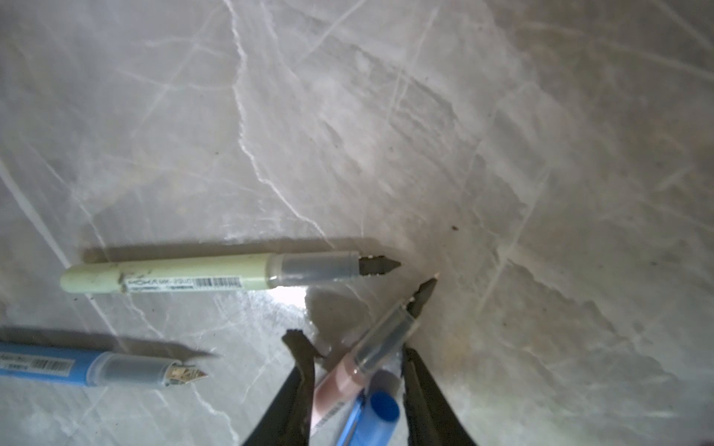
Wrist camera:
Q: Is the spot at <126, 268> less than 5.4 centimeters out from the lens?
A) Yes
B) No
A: B
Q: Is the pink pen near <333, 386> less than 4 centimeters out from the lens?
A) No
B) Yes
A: A
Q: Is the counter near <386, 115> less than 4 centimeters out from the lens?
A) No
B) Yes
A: A
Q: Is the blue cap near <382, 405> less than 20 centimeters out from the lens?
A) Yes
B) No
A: A
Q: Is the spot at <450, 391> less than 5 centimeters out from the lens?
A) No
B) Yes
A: A
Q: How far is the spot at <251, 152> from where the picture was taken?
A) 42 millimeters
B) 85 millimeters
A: B
